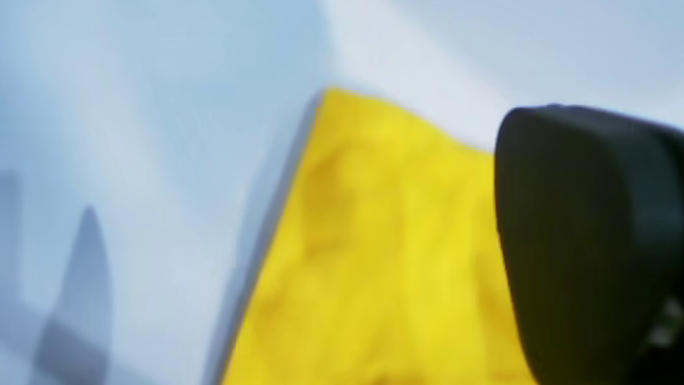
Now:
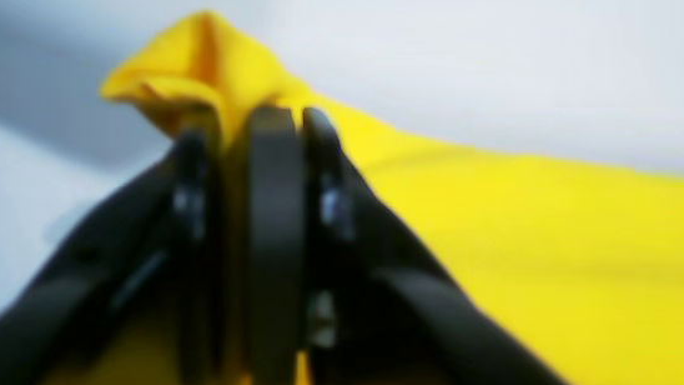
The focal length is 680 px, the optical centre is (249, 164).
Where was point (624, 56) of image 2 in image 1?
out of view
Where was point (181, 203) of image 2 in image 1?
on the gripper
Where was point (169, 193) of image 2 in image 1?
on the gripper
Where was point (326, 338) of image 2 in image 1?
on the gripper
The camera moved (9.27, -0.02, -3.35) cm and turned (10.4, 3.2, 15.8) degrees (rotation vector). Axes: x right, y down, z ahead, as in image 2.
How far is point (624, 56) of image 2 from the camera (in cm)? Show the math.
Same point in image 1: out of view, so can't triangulate
Depth by eye ≈ 20.6 cm
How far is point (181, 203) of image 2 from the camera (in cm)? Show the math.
Same point in image 1: it moves with the camera, so can't triangulate
Depth by eye ≈ 9.4 cm
